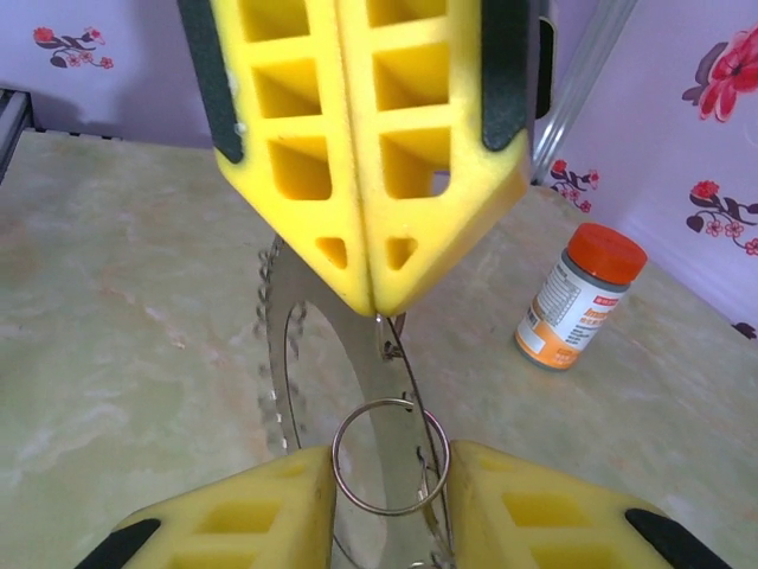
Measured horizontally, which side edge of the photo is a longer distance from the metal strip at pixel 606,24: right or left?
left
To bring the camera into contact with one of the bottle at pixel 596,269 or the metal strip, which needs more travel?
the metal strip
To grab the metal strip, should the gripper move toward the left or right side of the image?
right
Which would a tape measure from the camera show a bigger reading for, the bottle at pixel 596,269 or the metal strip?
the metal strip
